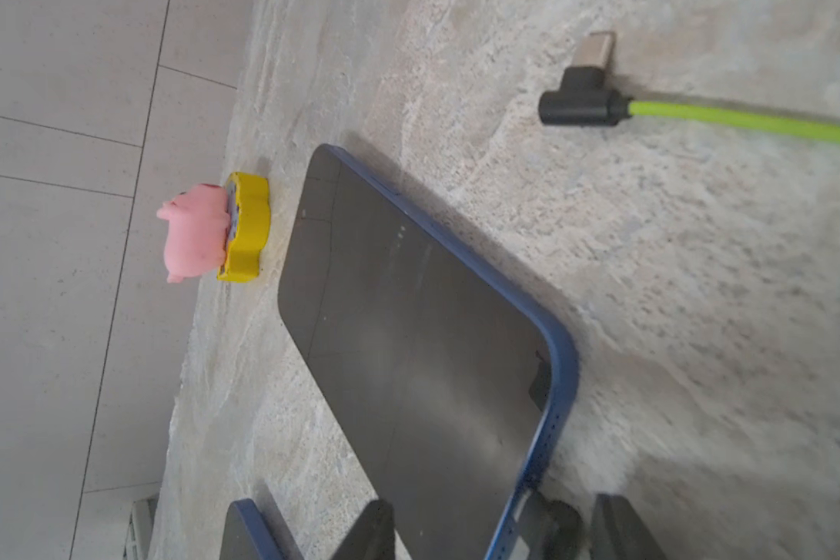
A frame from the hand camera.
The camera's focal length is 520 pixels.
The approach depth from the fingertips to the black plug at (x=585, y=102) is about 44 millimeters.
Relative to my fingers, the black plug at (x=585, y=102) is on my right.
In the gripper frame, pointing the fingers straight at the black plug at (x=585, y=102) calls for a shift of 14 millimeters to the right and 61 millimeters up.
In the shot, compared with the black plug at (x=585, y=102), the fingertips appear lower.
